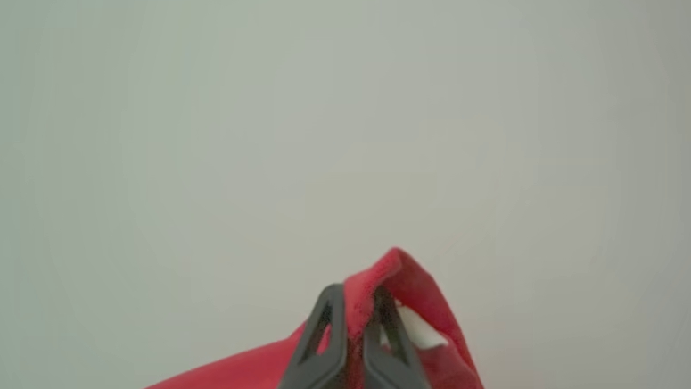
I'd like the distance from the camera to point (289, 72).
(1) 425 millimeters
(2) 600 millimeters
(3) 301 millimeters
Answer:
1
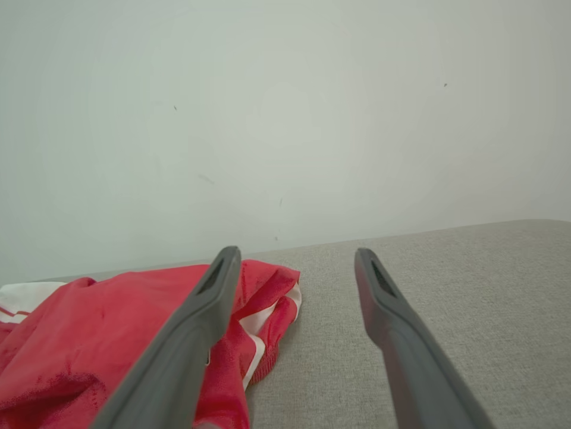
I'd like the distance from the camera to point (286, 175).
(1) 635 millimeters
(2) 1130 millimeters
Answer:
1
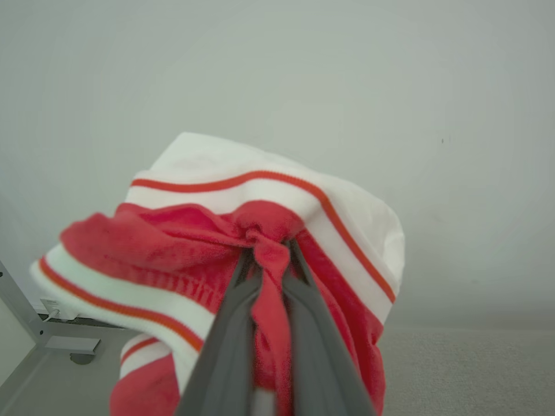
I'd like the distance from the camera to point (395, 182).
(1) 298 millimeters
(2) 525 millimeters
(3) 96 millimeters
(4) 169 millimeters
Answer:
2
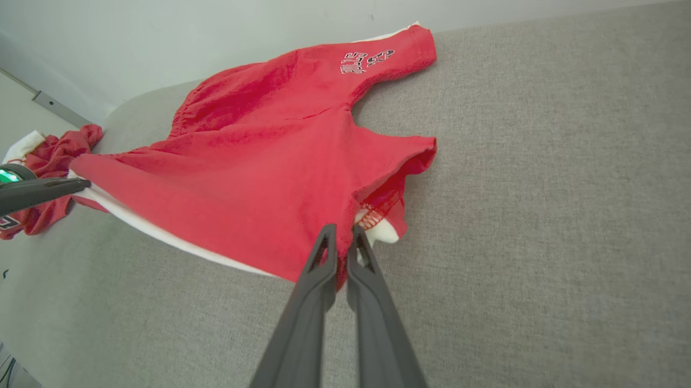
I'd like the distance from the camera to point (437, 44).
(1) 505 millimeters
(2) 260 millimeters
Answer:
2
